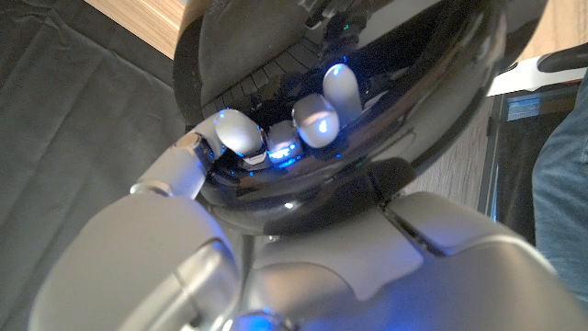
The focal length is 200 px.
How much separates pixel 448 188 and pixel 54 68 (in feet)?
5.845

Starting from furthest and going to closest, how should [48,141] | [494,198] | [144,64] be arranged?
[494,198] > [144,64] > [48,141]

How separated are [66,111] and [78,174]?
137mm

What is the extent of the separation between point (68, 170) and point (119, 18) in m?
0.367

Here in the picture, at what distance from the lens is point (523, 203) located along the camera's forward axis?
3.417 feet

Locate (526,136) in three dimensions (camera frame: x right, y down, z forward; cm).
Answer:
(135.7, -18.0, 116.9)

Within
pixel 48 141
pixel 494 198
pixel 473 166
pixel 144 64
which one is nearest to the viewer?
pixel 48 141

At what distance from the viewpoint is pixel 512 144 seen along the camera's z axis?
1.200 metres

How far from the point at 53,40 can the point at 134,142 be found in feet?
0.815

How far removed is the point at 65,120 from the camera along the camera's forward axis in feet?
1.577

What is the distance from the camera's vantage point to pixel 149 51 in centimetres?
55.6

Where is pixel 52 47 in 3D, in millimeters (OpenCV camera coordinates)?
(-538, -258, 466)

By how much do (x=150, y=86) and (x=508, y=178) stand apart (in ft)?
5.636

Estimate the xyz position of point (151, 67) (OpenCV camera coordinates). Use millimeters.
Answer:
(-379, -260, 559)

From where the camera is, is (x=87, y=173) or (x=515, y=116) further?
(x=515, y=116)

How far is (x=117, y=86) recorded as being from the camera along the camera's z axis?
0.525 m

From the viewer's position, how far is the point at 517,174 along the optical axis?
43.86 inches

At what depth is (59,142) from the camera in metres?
0.477

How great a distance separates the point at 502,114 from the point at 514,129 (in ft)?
0.443

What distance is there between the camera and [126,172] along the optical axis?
54.2cm

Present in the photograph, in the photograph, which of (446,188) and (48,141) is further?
(446,188)

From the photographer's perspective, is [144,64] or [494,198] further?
[494,198]

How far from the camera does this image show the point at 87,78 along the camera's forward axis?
497 mm
